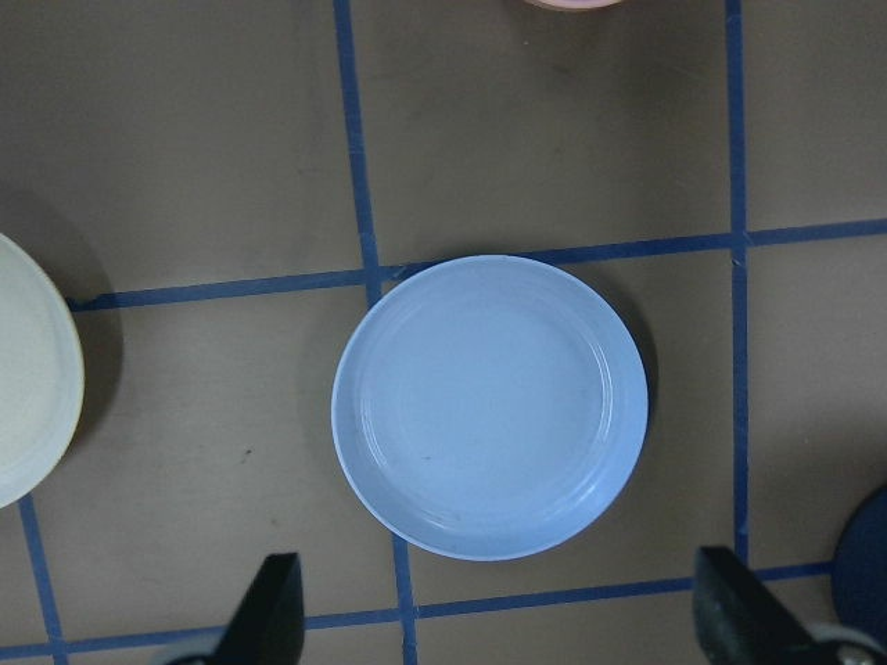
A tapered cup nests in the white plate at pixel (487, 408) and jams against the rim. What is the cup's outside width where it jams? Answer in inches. 8
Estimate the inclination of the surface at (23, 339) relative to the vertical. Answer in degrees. 88
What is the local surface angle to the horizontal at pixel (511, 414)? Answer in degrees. 0
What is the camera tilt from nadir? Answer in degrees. 10
